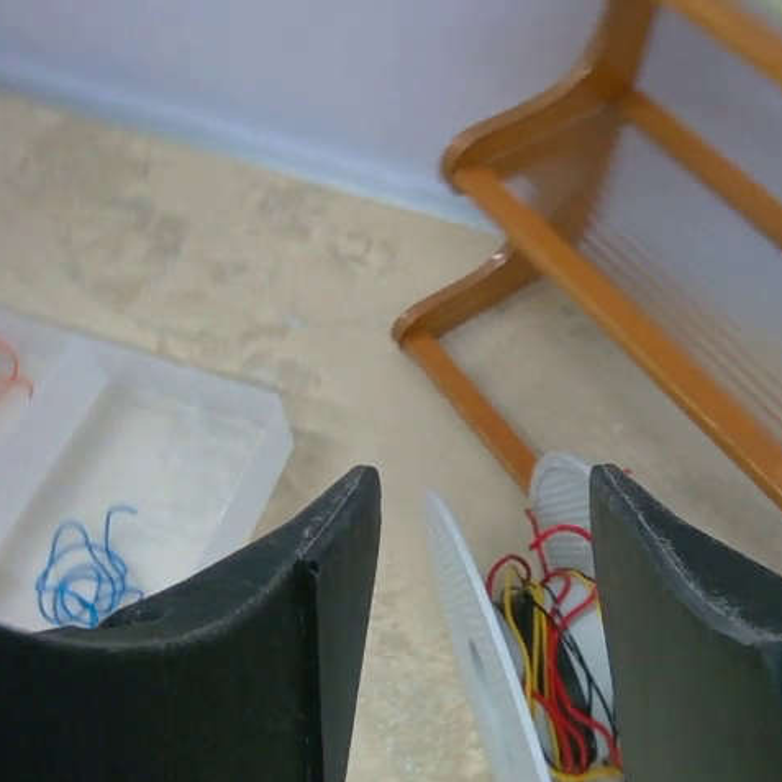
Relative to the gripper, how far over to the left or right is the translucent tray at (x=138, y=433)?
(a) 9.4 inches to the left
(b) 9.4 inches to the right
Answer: (a)
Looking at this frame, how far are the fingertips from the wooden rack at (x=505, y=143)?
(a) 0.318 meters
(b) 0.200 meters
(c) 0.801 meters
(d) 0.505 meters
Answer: (a)
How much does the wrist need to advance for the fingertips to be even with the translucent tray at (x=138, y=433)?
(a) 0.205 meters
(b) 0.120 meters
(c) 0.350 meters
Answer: (a)
